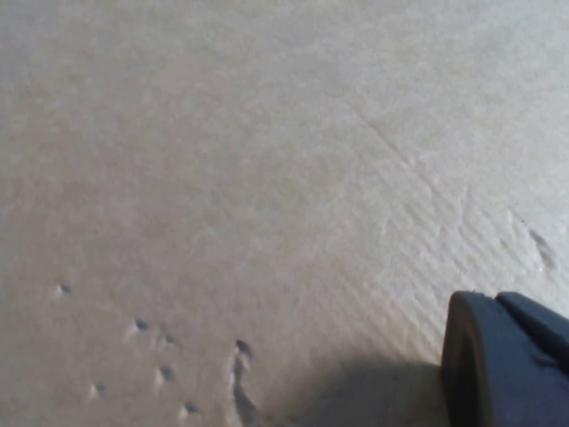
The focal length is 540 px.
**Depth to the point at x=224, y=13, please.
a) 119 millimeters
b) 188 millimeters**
b

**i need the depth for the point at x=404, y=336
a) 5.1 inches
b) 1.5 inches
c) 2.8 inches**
a

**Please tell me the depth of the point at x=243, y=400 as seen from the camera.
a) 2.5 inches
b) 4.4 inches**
b

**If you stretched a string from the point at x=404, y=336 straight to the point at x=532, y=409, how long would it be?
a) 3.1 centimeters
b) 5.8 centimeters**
b

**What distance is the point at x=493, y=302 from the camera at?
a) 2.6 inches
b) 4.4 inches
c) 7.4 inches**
b

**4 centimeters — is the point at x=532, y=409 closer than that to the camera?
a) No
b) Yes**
a

